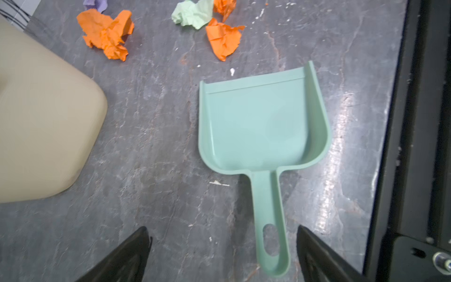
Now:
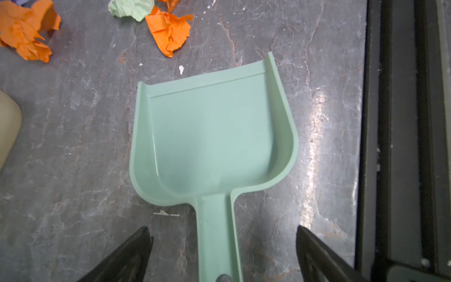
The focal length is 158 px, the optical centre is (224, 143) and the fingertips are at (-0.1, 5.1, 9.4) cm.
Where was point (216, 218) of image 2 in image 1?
[263, 187]
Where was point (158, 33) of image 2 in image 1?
[214, 41]
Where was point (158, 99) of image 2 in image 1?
[214, 96]
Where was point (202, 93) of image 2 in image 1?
[250, 92]
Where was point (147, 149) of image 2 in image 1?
[207, 134]
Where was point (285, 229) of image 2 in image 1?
[314, 203]
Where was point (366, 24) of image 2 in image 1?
[401, 38]
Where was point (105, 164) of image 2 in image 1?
[172, 143]
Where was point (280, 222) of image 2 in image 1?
[310, 198]
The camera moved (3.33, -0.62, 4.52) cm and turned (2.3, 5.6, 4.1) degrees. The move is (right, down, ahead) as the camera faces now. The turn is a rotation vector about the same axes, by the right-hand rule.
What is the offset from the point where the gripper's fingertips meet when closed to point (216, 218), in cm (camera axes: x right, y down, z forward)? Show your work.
Match in image 1: (263, 187)
Lens distortion: small
Without the rotation = (263, 187) rotated by (-2.3, -5.6, -4.1) degrees = (251, 191)
Disparity in x = 251 − 216 = 35 px
Pixels from centre = 251 − 224 = 27 px
Depth = (focal length × move right − pixels from centre × move ahead) ÷ disparity = (158 × 3.33 − 27 × 4.52) ÷ 35 = (526.14 − 122.04) ÷ 35 = 404.1 ÷ 35 = 11.5 cm
Right of the camera ≈ -0.5 cm
Down from the camera ≈ 5.1 cm
Offset = (right, down, depth) − fingertips = (-0.5, 5.1, 11.5) − (-0.1, 5.1, 9.4) = (-0.4, 0.0, 2.1) cm
Would closing now pinch that exact spot? no
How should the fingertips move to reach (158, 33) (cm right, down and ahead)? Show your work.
Match in image 1: (214, 41)
Lens distortion: small
Without the rotation = (214, 41) rotated by (-2.3, -5.6, -4.1) degrees = (192, 50)
Disparity in x = 192 − 158 = 34 px
Pixels from centre = 192 − 224 = -32 px
Depth = (focal length × move right − pixels from centre × move ahead) ÷ disparity = (158 × 3.33 − (-32) × 4.52) ÷ 34 = (526.14 − (-144.64)) ÷ 34 = 670.78 ÷ 34 = 19.7 cm
Right of the camera ≈ -8.3 cm
Down from the camera ≈ -12.9 cm
Offset = (right, down, depth) − fingertips = (-8.3, -12.9, 19.7) − (-0.1, 5.1, 9.4) = (-8.2, -18.0, 10.3) cm
Would closing now pinch that exact spot? no
